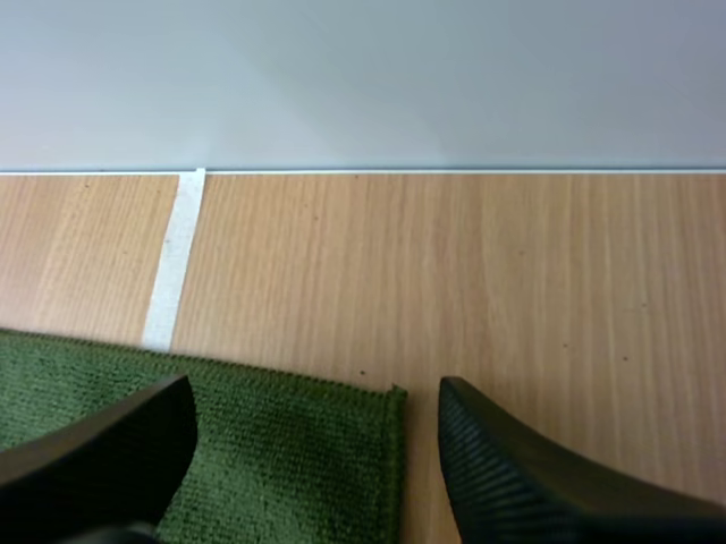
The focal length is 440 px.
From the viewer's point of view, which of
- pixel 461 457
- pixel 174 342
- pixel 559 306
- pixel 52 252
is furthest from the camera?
pixel 52 252

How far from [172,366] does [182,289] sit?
0.03m

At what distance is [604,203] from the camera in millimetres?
127

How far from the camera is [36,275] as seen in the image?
173 millimetres

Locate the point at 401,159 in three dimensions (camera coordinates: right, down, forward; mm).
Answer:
(11, -38, 142)

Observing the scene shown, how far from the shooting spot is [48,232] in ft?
0.58

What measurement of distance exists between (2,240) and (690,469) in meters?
0.25

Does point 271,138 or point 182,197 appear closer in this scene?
point 271,138

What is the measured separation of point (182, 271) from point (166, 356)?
0.099ft

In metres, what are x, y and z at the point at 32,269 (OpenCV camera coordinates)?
(-0.134, -0.003, 0.174)

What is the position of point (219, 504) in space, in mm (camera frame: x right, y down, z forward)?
(-44, 68, 130)

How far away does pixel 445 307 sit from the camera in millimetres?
131

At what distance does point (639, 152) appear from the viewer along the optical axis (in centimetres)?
12.2

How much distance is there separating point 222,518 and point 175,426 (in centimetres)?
4.4

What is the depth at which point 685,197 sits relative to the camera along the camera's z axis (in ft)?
0.40

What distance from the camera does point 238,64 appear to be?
10.8 cm

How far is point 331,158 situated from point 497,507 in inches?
4.40

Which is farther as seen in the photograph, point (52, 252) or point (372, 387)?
point (52, 252)

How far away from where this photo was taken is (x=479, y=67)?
3.97 inches

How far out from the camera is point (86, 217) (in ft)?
0.57

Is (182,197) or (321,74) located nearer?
(321,74)

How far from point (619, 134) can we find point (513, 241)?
39 mm

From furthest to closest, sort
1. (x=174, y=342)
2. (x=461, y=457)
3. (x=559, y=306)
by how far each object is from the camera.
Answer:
(x=174, y=342) > (x=559, y=306) > (x=461, y=457)
